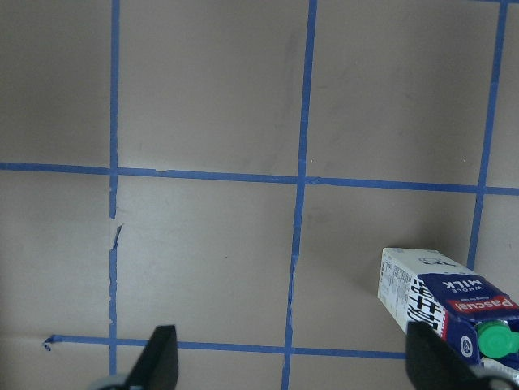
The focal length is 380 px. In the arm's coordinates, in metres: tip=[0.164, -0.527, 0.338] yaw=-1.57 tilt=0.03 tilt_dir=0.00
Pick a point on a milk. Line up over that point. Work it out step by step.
Milk: at (446, 305)
Going straight down, the gripper lands at: (271, 218)
Gap right in the picture ≈ 0.157 m
Gap up in the picture ≈ -0.062 m
Picture right, in the arm's axes = (cos(yaw), sin(yaw)) = (cos(-1.57), sin(-1.57)) = (0.001, -1.000)
Picture up, in the arm's axes = (-sin(yaw), cos(yaw)) = (1.000, 0.001)
Move = gap right × picture right + gap up × picture up = 0.157 × (0.001, -1.000) + (-0.062) × (1.000, 0.001) = (-0.062, -0.157) m
Target = tip + move = (0.164, -0.527) + (-0.062, -0.157) = (0.102, -0.684) m
Distance to move = √((-0.062)² + (-0.157)²) = 0.169 m
Lined up before the move (within 0.02 m)? 0.169 ≥ 0.02, so no
